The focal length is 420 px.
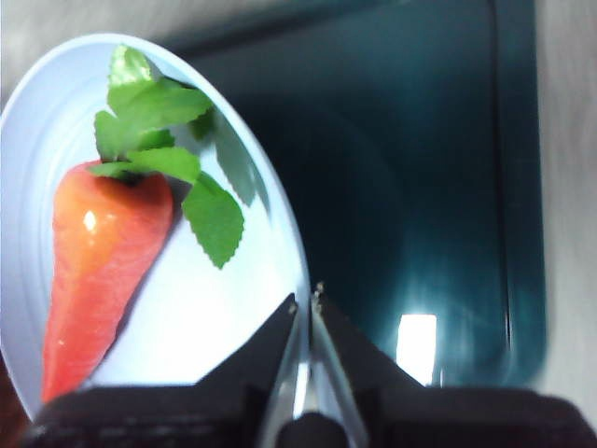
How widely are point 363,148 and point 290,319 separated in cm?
9.0

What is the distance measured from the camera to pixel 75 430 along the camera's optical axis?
0.05m

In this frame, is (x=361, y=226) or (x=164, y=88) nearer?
(x=164, y=88)

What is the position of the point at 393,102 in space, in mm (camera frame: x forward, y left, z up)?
(167, -35, 48)

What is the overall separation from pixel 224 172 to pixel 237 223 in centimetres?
2.0

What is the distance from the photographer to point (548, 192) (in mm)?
149

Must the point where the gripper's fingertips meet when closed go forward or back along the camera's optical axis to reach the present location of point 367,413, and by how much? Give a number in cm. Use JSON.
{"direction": "back", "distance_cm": 5.6}

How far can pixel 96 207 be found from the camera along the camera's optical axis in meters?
0.16

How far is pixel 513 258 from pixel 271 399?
110 millimetres

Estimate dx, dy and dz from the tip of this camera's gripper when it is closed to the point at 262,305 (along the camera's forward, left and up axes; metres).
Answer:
(0.033, 0.017, -0.001)

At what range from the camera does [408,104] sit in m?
0.17

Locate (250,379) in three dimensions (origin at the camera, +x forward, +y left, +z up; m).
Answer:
(0.081, 0.011, -0.030)

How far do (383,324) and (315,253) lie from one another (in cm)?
4.2

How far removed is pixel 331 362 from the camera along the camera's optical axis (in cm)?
9.3

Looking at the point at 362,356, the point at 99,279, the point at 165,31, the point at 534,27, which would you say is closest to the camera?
the point at 362,356

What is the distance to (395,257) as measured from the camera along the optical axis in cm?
17.2

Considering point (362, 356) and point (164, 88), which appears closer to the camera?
point (362, 356)

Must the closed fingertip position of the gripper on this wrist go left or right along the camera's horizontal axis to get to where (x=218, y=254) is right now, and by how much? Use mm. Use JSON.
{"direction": "left", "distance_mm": 34}

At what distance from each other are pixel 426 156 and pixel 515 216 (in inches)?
1.52

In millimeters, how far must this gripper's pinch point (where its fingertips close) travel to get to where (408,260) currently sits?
63

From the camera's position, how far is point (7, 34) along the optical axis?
28.0cm

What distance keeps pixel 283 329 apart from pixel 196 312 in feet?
0.28

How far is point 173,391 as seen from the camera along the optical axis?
0.187ft

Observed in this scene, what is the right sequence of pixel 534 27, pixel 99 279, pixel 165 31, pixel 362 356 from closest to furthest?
pixel 362 356 < pixel 534 27 < pixel 99 279 < pixel 165 31

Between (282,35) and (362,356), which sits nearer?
(362,356)

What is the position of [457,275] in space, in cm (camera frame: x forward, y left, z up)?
(16.2, -5.8, -2.0)

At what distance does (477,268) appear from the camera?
0.518 ft
